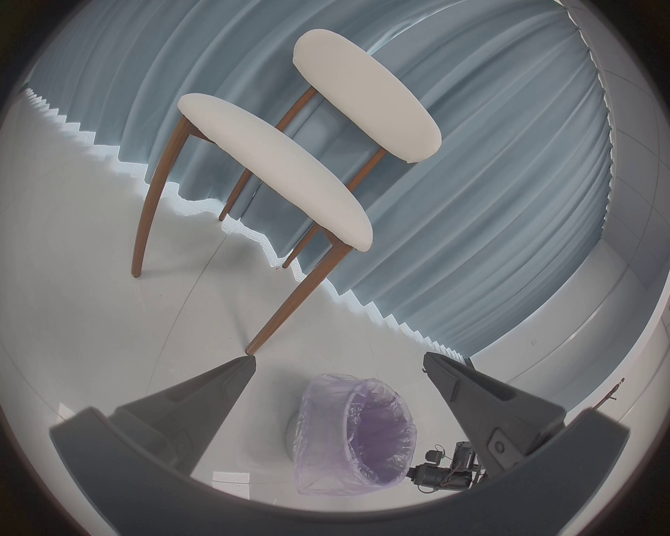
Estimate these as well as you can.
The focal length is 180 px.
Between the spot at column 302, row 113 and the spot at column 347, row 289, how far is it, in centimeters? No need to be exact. Roughly 75 centimeters.
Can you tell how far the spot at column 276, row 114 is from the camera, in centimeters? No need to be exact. Roughly 47 centimeters.
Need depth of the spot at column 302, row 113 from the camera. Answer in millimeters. Roughly 468 millimeters.
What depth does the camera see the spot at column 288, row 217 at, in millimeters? Roughly 715 millimeters.
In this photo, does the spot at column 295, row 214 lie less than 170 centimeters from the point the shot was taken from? Yes.
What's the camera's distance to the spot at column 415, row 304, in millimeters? Roughly 1130 millimeters.
